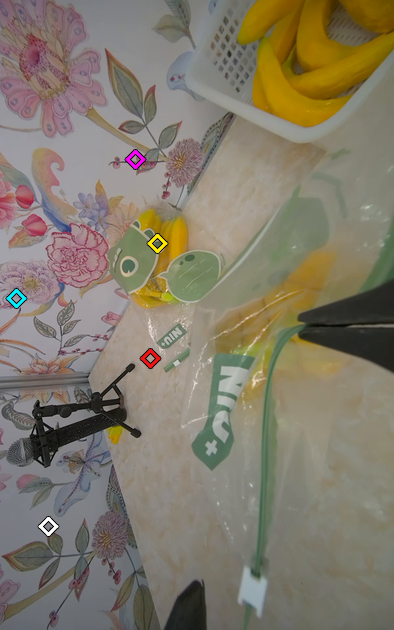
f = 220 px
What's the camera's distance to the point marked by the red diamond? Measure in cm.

~54.7cm

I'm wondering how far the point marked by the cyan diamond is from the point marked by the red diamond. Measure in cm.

~33.4cm

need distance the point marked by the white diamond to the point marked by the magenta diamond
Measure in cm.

~82.5cm

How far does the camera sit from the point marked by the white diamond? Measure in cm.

~50.5cm

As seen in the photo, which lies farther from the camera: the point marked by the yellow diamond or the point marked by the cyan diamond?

the point marked by the cyan diamond

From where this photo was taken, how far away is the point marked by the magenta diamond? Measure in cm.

~44.4cm

